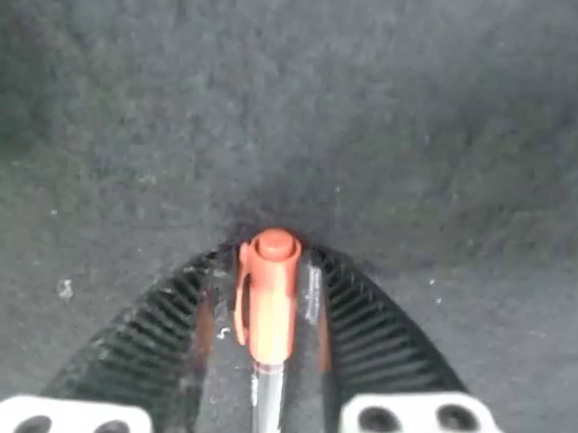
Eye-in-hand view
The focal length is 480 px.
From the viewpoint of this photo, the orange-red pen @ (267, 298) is 5 in away.
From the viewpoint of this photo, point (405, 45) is 3 in away.
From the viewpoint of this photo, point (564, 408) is 6 in away.
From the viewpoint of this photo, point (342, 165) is 4 in away.
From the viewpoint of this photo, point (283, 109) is 4 in away.
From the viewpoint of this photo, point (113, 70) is 4 in away.
